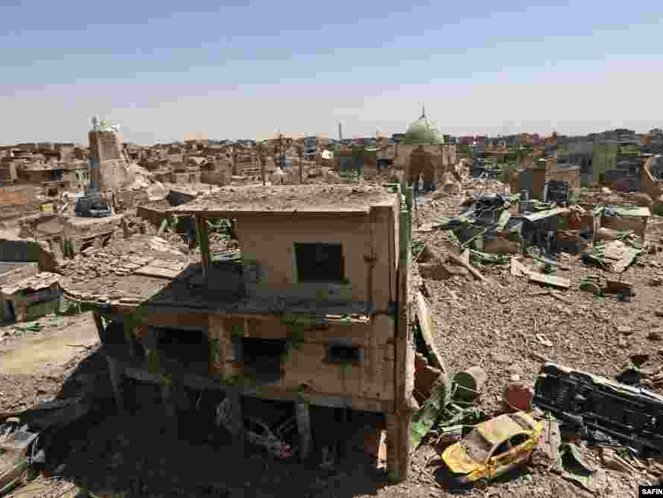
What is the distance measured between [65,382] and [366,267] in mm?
12540

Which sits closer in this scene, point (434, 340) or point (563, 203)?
point (434, 340)

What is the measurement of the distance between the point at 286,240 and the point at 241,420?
575cm

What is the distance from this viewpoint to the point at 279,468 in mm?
11746

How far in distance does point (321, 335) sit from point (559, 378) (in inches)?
299

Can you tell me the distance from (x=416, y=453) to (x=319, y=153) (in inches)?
2504

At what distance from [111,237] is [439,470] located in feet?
88.7

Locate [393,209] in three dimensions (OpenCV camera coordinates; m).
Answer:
(1.35, -0.88, 9.47)

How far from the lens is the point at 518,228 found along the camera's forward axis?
83.5ft

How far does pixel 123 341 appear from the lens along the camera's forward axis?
13.8m

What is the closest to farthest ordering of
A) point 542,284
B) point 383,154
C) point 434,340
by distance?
1. point 434,340
2. point 542,284
3. point 383,154

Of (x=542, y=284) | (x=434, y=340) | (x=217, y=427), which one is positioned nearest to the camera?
(x=217, y=427)

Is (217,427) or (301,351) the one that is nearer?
(301,351)

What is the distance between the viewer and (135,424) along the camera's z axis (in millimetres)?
13675

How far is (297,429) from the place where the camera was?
12.3 m

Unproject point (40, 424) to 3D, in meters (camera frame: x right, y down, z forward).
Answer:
(-9.13, 5.49, 13.39)

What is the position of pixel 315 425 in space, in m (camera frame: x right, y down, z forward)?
(-0.47, 5.18, 12.64)

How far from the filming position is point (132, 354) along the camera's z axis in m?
13.0

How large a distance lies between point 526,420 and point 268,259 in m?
8.05

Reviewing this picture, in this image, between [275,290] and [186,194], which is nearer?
[275,290]

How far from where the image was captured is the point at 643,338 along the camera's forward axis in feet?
55.0

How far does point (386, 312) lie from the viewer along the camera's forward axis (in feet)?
32.4

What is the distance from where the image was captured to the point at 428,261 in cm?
2132
